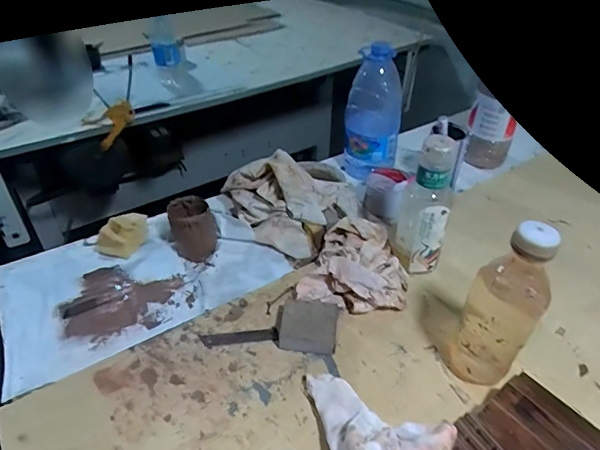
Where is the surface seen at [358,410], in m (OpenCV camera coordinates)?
(0.060, 0.190, 0.470)

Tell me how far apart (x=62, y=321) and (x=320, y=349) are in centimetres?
34.5

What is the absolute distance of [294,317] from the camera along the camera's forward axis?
574 mm

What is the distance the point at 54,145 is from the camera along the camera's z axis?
953mm

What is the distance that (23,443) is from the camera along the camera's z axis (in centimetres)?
47.7

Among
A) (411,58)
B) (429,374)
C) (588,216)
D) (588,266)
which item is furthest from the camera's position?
(411,58)

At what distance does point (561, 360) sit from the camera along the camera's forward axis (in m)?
0.560

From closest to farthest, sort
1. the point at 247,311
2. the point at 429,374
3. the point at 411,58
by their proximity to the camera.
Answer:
the point at 429,374 → the point at 247,311 → the point at 411,58

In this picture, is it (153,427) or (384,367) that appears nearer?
(153,427)

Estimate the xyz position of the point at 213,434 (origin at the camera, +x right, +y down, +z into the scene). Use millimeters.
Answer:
(-92, 222, 484)

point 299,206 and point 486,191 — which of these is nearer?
point 299,206

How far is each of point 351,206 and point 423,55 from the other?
95.4 cm

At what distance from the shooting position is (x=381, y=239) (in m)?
0.682

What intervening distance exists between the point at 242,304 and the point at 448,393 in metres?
0.279

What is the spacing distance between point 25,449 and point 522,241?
0.537 metres

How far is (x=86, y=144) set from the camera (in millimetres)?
990

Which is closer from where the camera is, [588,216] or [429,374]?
[429,374]

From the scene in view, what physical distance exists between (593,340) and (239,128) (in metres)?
1.200

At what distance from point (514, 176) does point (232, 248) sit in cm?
54.8

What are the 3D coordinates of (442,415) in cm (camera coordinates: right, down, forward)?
(15.7, 21.0, 50.5)

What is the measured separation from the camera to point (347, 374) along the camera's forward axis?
0.540 meters

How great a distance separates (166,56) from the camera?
1.039 m

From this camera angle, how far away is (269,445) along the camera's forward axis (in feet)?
1.543
